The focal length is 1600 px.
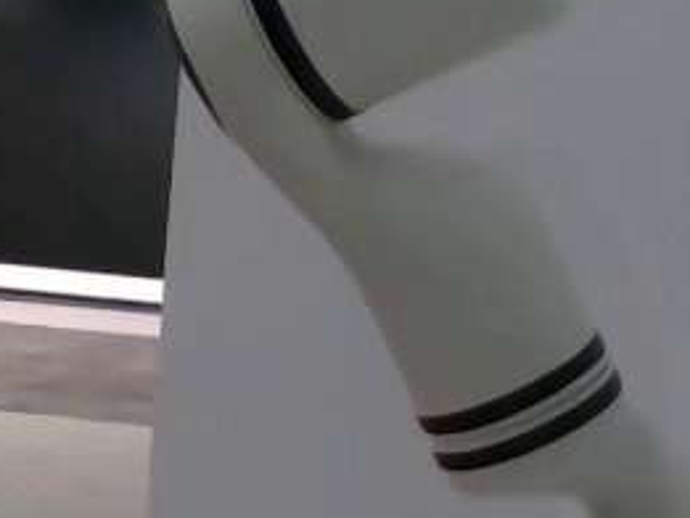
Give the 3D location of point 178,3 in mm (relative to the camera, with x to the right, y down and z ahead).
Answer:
(-40, -62, 391)

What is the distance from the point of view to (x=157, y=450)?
73.2cm

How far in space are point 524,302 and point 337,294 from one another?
30.0 cm

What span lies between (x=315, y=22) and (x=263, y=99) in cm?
2.7

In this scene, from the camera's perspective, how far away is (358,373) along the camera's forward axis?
70.8 cm

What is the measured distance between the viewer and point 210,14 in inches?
15.15

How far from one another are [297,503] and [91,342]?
398.2 cm

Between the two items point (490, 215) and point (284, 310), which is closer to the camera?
point (490, 215)

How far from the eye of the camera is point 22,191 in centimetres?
496.7

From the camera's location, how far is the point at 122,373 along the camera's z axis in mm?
4478

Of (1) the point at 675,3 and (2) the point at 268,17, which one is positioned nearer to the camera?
(2) the point at 268,17

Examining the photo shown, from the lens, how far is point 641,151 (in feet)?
2.224

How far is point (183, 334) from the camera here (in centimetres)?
72.5

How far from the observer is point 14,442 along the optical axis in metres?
3.808

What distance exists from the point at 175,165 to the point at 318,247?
0.247ft

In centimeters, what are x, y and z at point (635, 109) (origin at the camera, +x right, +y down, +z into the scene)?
(12.4, -6.4, 67.8)

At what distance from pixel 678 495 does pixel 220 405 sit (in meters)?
0.318

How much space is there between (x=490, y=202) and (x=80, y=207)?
4.604 meters

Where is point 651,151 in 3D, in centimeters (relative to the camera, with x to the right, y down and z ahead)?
(13.0, -4.6, 67.7)

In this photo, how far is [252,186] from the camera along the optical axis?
715 mm
